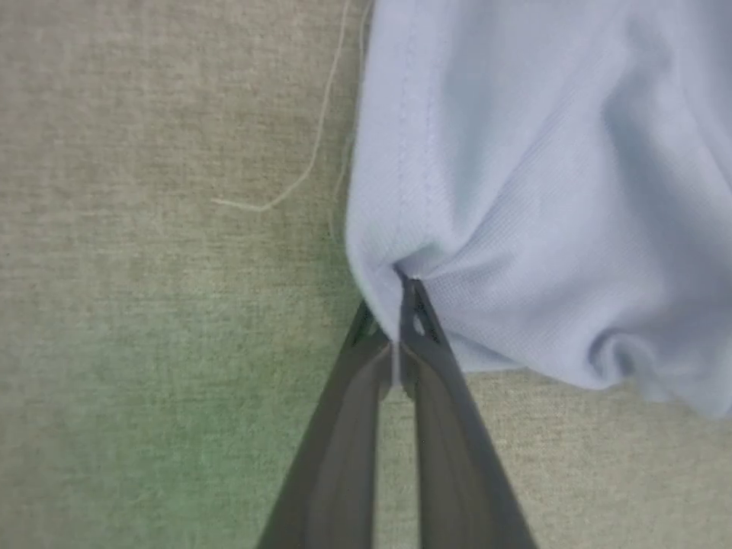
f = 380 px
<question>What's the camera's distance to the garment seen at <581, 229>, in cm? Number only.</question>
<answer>10.4</answer>
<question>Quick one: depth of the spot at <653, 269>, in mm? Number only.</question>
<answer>108</answer>
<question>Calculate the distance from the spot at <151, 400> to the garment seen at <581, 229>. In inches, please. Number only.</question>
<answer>4.7</answer>
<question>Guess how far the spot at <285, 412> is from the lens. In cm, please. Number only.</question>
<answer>9.5</answer>
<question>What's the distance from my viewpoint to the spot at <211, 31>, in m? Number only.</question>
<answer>0.083</answer>
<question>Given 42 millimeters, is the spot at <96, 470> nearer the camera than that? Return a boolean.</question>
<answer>false</answer>
